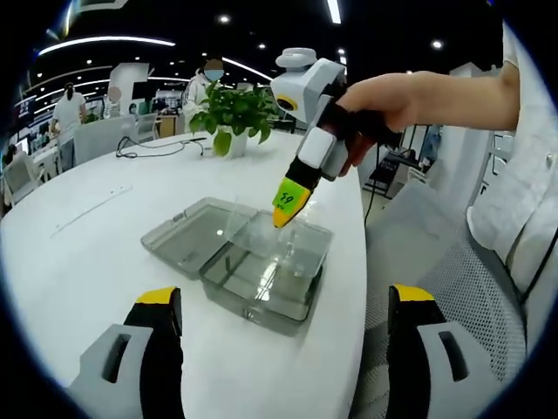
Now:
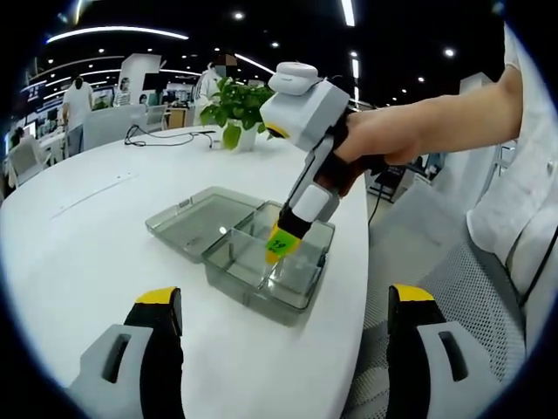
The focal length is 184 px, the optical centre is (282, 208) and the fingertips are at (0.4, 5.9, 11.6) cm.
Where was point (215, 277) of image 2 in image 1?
[213, 292]
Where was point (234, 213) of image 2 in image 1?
[228, 224]
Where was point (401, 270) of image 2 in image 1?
[399, 271]
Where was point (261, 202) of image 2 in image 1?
[255, 211]
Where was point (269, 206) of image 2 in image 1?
[263, 215]
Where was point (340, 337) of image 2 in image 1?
[342, 343]
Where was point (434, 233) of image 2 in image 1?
[432, 230]
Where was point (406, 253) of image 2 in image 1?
[404, 253]
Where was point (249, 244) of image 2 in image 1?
[245, 256]
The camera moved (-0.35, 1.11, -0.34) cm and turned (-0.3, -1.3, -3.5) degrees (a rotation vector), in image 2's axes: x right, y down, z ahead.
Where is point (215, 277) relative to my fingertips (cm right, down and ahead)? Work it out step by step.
In image 1: (213, 292)
Lens distortion: too large to triangulate
Estimated depth ≈ 17.1 cm
Right of the camera ≈ -6.9 cm
Down from the camera ≈ 7.1 cm
Offset = (right, down, depth) - fingertips = (-6.9, 7.1, 17.1) - (0.4, 5.9, 11.6) = (-7.3, 1.2, 5.5) cm
Between the fingers? no
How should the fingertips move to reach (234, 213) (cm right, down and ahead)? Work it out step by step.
In image 1: (228, 224)
Lens distortion: small
Corrected for the turn = (228, 224) rotated by (0.3, 1.3, 3.5) degrees = (232, 220)
Parallax in y = 220 - 213 = 7 px, too small to triangulate
Estimated depth ≈ 28.5 cm
Right of the camera ≈ -7.7 cm
Down from the camera ≈ 0.8 cm
Offset = (right, down, depth) - fingertips = (-7.7, 0.8, 28.5) - (0.4, 5.9, 11.6) = (-8.1, -5.1, 16.9) cm
Between the fingers? no
